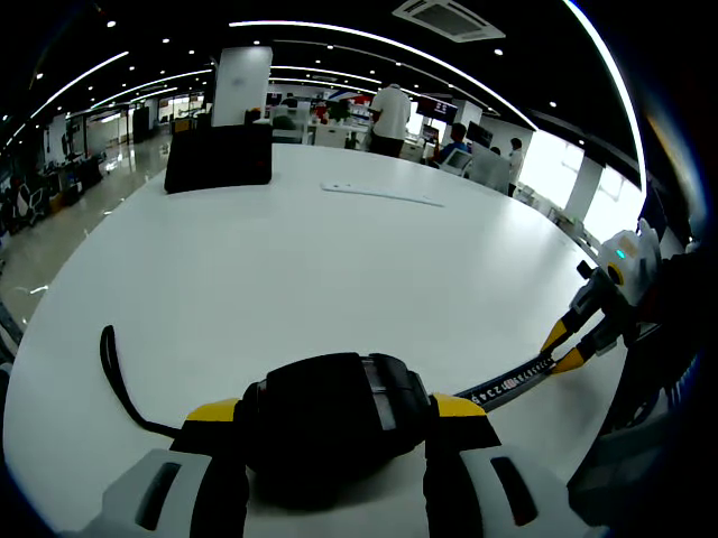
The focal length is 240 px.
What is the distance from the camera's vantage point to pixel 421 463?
12.0 centimetres

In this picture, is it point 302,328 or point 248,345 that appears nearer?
point 248,345

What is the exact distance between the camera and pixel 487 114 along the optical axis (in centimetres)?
479.9

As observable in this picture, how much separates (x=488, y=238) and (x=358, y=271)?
0.344 m

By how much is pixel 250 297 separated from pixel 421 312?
0.165 metres

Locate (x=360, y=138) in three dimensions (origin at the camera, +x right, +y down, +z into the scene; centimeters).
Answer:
(21.6, -218.4, 308.5)

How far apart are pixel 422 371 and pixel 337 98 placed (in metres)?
6.842

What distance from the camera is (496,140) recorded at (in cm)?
478.1

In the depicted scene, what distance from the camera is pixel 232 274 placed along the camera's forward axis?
0.725ft

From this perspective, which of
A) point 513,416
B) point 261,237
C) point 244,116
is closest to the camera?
point 513,416

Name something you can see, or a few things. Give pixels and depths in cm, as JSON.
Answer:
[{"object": "black tape measure case", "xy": [327, 443], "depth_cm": 6.0}]

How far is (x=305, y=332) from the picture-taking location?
189mm

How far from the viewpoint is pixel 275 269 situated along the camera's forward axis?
237 mm

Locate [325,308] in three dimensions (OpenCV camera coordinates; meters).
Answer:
(-0.018, 0.022, 0.211)

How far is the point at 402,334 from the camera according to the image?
20.4cm

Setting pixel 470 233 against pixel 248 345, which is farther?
pixel 470 233

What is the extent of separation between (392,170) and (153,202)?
0.656 metres

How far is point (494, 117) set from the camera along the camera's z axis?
465.5 cm
